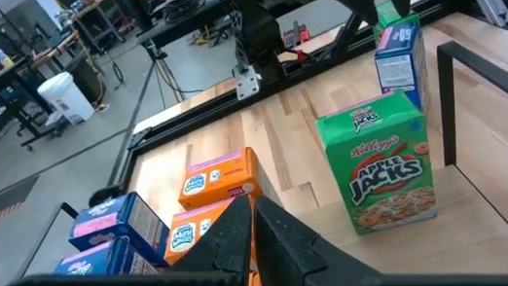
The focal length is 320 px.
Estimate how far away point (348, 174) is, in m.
0.26
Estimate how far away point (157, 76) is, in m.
4.05
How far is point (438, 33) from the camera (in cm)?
56.3
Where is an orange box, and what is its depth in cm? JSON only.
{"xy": [230, 176], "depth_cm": 26.6}
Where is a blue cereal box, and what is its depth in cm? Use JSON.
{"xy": [400, 52], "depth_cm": 36.5}
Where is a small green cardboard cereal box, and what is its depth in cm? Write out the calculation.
Location: (374, 134)
Edge pixels: (336, 178), (428, 149)
Span in pixels = √((428 − 336)² + (178 − 149)²) = 96 px
Actual span ≈ 7.2 cm
Depth = focal length × actual span / span in pixels = 320 × 7.2 / 96 = 24.0 cm
